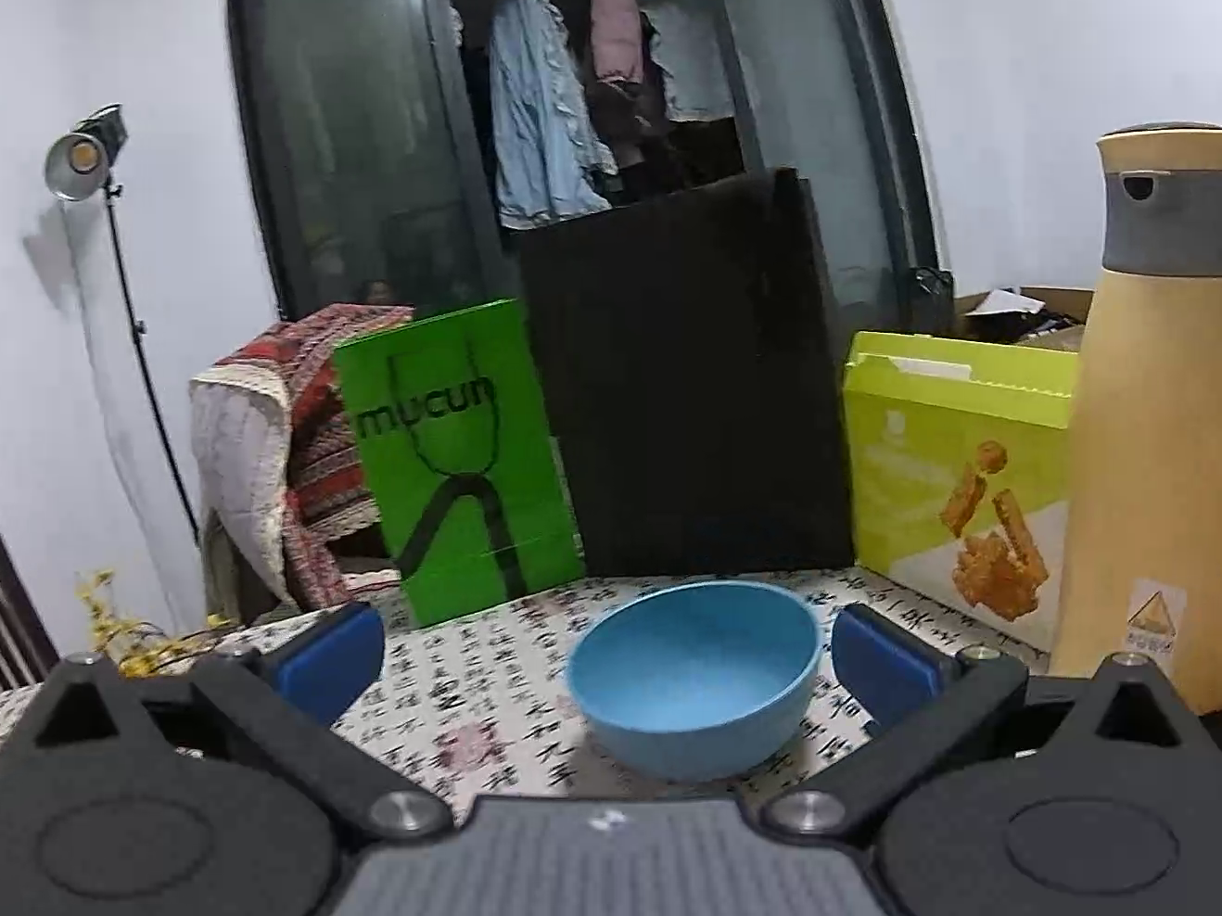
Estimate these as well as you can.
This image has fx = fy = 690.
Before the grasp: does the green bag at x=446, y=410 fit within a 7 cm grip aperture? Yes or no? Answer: no
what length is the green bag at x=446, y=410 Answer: Lengthwise, the green bag at x=446, y=410 comes in at around 27.3 cm.
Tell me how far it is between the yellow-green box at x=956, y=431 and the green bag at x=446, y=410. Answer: The distance separating the yellow-green box at x=956, y=431 and the green bag at x=446, y=410 is roughly 41.6 cm.
